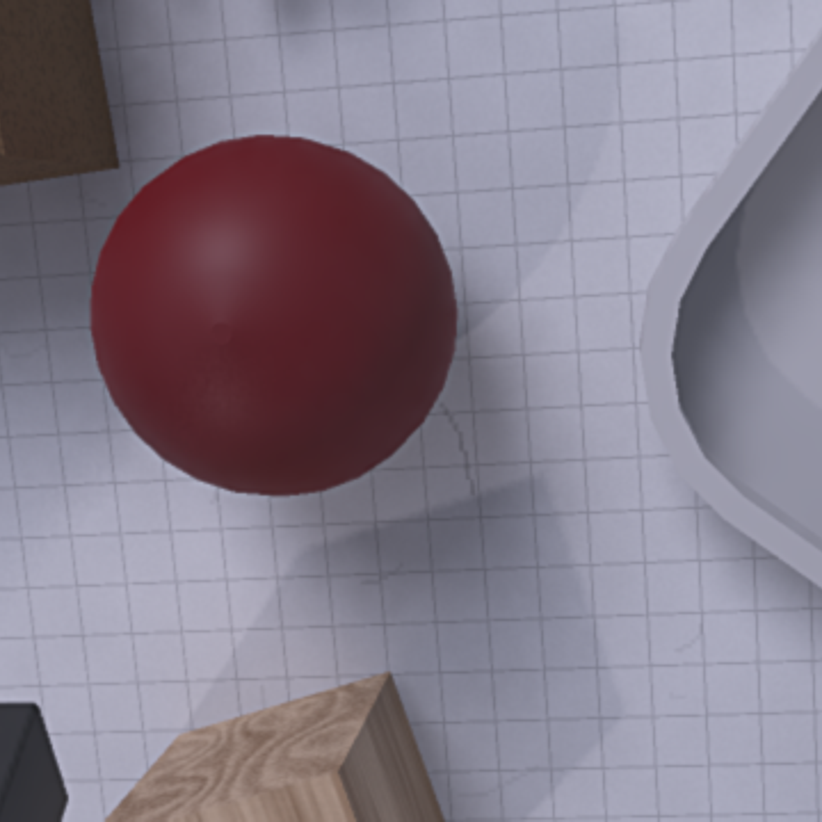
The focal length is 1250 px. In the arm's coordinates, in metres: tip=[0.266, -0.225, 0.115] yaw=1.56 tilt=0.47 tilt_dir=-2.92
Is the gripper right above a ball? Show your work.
Ball: pixel (272, 316)
Spot straight below the gripper: (555, 483)
Offset right in the image ≈ -0.035 m
Offset up in the image ≈ 0.036 m
Image right, in the arm's axes = (cos(yaw), sin(yaw)) = (cos(1.56), sin(1.56)) = (0.011, 1.000)
Image up, in the arm's axes = (-sin(yaw), cos(yaw)) = (-1.000, 0.011)
Move = offset right × image right + offset up × image up = -0.035 × (0.011, 1.000) + 0.036 × (-1.000, 0.011) = (-0.036, -0.035) m
Goal = tip + move = (0.266, -0.225) + (-0.036, -0.035) = (0.230, -0.260) m
Distance to move = √((-0.036)² + (-0.035)²) = 0.050 m
Lined up (within 0.02 m)? 0.050 ≥ 0.02, so no
